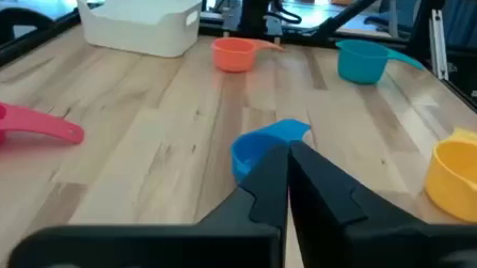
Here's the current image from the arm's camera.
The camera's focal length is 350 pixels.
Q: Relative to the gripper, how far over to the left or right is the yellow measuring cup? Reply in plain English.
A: The side-to-side move that centers the gripper on the yellow measuring cup is 21.4 cm to the right.
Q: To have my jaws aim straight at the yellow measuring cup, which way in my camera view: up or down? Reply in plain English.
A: In the wrist camera frame, the gripper points at the yellow measuring cup by going down.
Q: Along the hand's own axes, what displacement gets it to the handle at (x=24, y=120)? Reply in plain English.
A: The TCP reaches the handle at (x=24, y=120) after a tool-frame translation of 24.8 cm to the left, 8.8 cm down and 22.6 cm forward.
